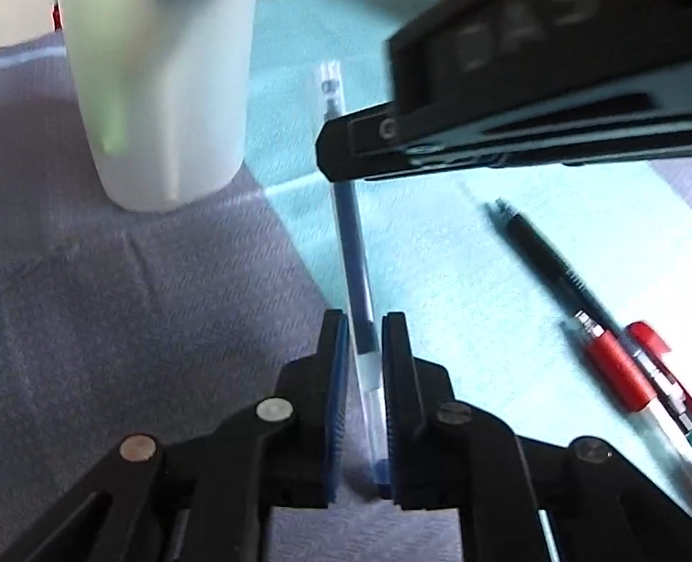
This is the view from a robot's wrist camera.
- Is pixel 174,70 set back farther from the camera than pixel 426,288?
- no
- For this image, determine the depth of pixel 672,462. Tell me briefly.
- I'd say 14 centimeters.
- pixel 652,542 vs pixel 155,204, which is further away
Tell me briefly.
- Pixel 155,204 is more distant.
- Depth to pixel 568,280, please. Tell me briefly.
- 18 centimeters.
